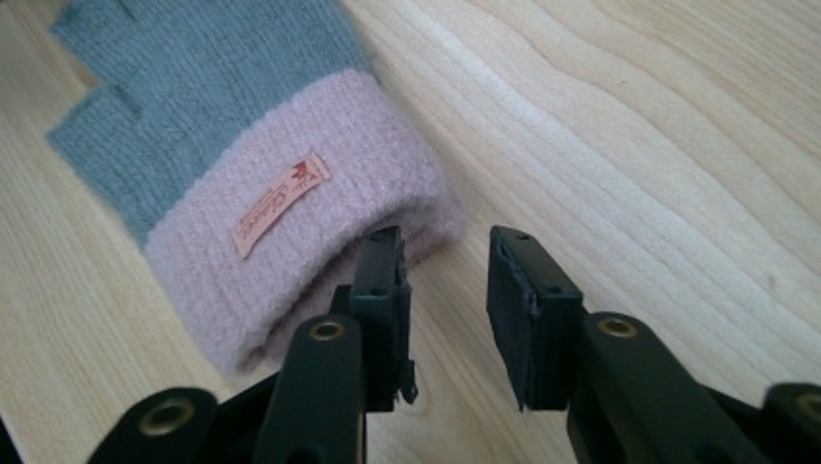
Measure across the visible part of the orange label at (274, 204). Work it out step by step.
Actual span ≈ 3.1 cm
Endpoints: (235, 242), (321, 161)
Apparent span = √((321 − 235)² + (242 − 161)²) = 118 px
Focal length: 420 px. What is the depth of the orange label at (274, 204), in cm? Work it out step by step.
Distance from the camera = focal length × actual span / apparent span = 420 × 3.1 / 118 = 11.0 cm
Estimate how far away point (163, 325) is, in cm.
14.5
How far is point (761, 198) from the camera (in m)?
0.129
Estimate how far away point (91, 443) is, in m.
0.140
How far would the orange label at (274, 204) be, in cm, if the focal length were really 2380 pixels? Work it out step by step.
Distance from the camera = focal length × actual span / apparent span = 2380 × 3.1 / 118 = 62.5 cm
